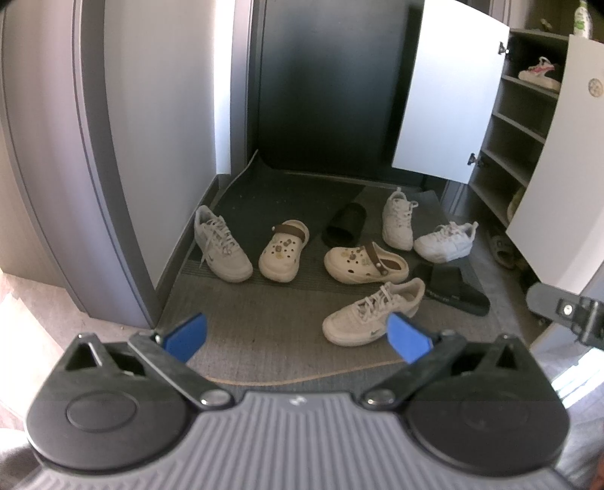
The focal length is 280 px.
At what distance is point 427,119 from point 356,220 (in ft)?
1.66

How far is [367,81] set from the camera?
1018 mm

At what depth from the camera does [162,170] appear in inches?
23.70

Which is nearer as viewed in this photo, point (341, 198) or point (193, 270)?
point (193, 270)

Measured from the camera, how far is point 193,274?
75.1 centimetres

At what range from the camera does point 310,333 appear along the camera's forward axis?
65.1 cm

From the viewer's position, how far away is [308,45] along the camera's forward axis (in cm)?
92.9

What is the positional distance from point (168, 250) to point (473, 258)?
1060 millimetres

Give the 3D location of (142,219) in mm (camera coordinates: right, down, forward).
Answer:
(-334, -64, 534)

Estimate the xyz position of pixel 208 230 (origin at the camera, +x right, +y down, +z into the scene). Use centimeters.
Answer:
(-24.8, -5.1, 75.6)

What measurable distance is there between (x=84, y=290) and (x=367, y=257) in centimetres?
74.5

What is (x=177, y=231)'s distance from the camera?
74.6 cm

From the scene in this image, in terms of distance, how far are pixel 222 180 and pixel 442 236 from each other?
0.87 metres

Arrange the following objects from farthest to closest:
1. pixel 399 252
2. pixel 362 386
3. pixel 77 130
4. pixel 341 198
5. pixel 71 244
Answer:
pixel 341 198, pixel 399 252, pixel 362 386, pixel 71 244, pixel 77 130

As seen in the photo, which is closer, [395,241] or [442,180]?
[395,241]

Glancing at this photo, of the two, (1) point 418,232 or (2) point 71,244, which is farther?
(1) point 418,232

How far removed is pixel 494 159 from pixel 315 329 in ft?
3.16

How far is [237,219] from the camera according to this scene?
970 millimetres

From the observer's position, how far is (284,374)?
1.853 feet

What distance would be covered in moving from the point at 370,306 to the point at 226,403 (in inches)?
24.31

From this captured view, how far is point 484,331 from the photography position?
674 millimetres

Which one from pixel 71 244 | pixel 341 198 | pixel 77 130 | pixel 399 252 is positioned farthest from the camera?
pixel 341 198

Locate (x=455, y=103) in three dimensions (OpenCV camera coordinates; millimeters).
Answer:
(615, -568, 853)
